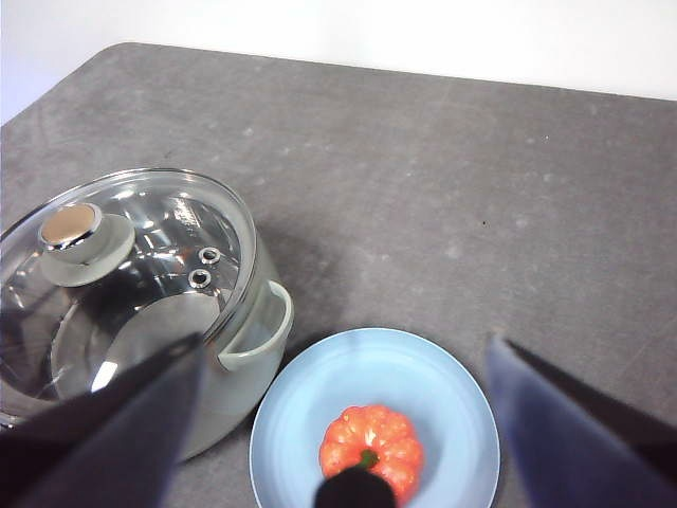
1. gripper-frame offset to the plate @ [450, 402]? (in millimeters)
90 mm right, 199 mm down, 224 mm forward
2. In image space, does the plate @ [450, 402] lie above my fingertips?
no
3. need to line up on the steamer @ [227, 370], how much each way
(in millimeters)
87 mm left, 136 mm down
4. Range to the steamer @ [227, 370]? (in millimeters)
352 mm
